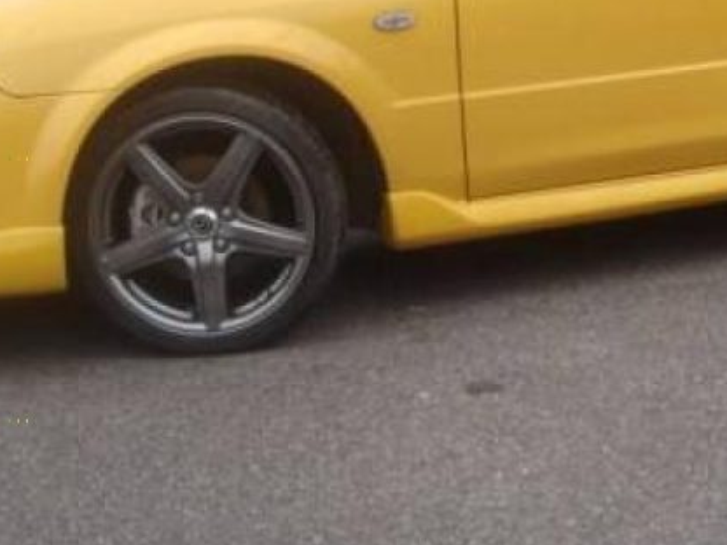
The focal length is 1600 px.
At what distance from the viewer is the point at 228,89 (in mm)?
4030

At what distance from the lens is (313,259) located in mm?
4089

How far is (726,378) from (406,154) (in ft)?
3.40

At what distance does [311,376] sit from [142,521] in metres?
0.88

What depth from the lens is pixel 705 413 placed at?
3.43 meters

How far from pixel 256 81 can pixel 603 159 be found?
3.21 ft

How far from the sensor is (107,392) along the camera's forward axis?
3.82 m

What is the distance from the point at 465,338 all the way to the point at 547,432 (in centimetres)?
75

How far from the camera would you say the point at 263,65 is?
4.06 meters

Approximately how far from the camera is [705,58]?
4.37 metres

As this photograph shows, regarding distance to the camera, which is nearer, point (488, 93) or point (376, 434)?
point (376, 434)

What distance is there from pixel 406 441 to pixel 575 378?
53 cm

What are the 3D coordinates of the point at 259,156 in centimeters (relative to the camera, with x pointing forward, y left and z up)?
(406, 26, 29)

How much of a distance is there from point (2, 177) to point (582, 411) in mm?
1467

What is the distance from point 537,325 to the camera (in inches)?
164

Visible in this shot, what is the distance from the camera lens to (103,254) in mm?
3983

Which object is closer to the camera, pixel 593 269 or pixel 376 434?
pixel 376 434

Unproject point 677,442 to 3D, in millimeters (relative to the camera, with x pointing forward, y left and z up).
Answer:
(3276, -643, -350)

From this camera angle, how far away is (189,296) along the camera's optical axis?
416cm

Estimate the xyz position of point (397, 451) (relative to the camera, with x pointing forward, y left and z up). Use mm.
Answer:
(3335, -72, -367)
